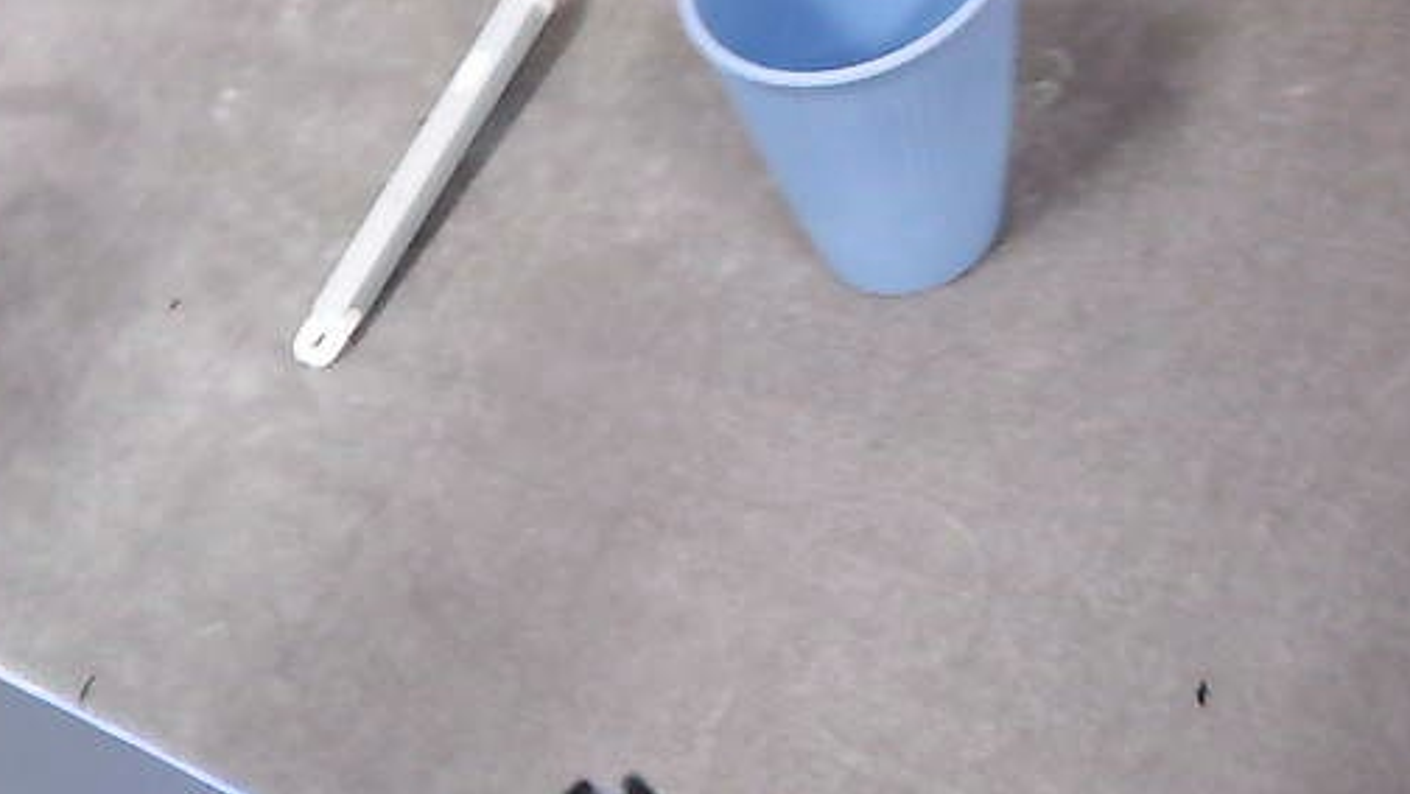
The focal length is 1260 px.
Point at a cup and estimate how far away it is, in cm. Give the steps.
Location: (851, 26)
Edges: (731, 97), (1014, 97)
Span in pixels = 1014 - 731 = 283 px
Physical span ≈ 7.3 cm
Depth = focal length · physical span / span in pixels = 1260 · 7.3 / 283 = 32.5 cm
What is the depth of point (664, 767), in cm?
35.2
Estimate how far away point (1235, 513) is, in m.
0.324
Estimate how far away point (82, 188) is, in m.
0.544
